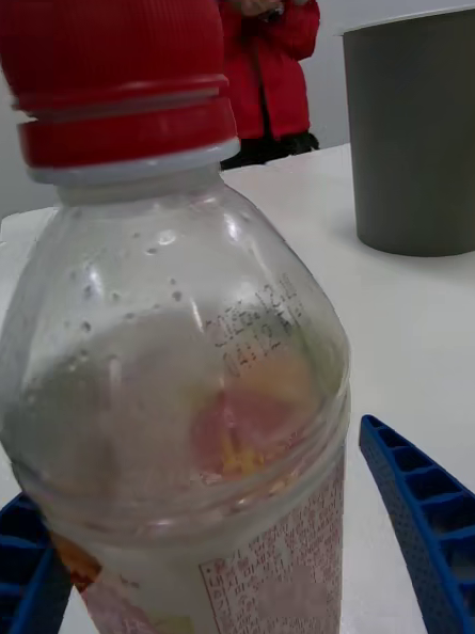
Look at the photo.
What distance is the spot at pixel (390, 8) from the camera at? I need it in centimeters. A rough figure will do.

132 centimeters

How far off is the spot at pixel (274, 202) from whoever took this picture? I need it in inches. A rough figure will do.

29 inches

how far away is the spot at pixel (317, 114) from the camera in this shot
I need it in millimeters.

1447 millimeters

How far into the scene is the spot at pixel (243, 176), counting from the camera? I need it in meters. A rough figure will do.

0.94 meters

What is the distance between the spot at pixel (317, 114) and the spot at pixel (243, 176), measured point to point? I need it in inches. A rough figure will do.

27 inches

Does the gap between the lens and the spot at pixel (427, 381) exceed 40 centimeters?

No

